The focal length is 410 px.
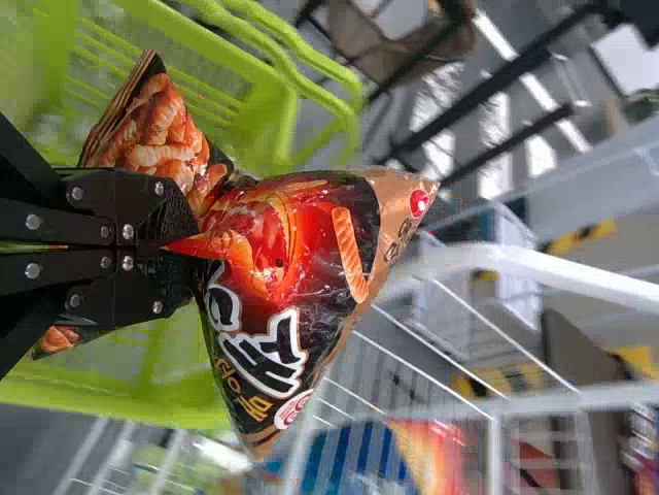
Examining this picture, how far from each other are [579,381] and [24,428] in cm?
135.6

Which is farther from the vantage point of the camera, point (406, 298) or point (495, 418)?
point (406, 298)

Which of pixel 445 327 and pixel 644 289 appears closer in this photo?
pixel 644 289

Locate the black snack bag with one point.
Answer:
(299, 237)

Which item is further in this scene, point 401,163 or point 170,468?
point 401,163

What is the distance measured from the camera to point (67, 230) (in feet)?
0.35

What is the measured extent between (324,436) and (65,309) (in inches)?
15.65

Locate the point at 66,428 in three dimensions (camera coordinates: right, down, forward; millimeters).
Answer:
(-629, 432, 945)

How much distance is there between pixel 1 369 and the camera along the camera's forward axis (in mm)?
95

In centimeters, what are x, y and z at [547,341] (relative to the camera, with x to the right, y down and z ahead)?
(56.5, 25.7, 106.9)

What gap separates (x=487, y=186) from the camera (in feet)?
9.56

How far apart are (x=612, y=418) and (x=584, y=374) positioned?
0.14 metres

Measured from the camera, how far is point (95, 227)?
0.12m

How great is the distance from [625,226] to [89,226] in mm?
2032

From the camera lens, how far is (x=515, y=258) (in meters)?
0.28

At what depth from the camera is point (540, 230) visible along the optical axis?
2.03 m

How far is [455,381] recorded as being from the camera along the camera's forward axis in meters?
1.91

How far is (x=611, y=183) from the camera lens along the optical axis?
72.25 inches
